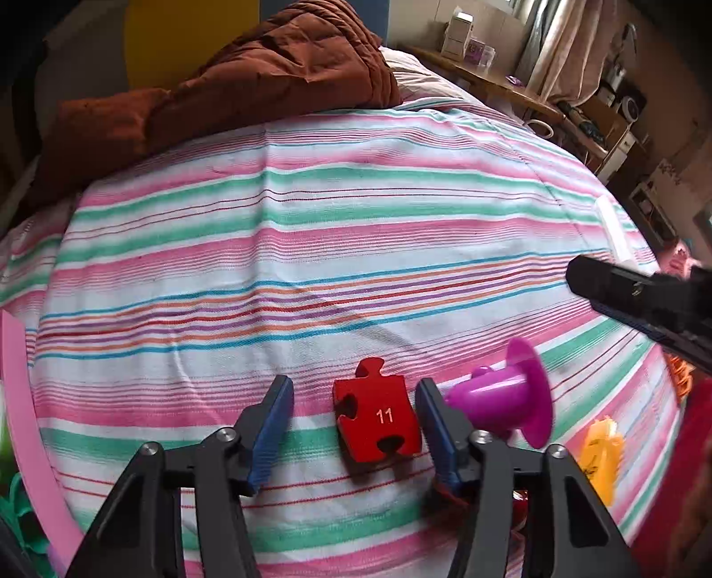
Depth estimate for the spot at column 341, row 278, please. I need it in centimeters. Approximately 15.5 cm.
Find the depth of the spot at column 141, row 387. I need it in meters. Approximately 0.106 m.
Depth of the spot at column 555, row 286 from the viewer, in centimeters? Approximately 18.2 cm.
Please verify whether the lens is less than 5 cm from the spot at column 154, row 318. No.
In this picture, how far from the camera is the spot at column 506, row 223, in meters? Approximately 0.206 m.
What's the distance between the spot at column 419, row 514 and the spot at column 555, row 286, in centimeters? Approximately 19.8 cm.
